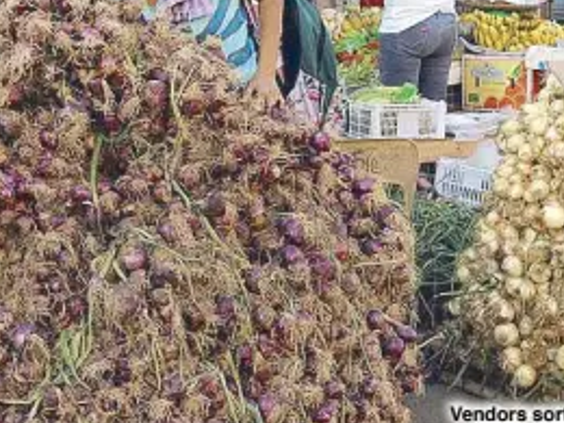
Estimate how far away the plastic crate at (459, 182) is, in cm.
529.7
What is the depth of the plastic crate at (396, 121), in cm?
524.4
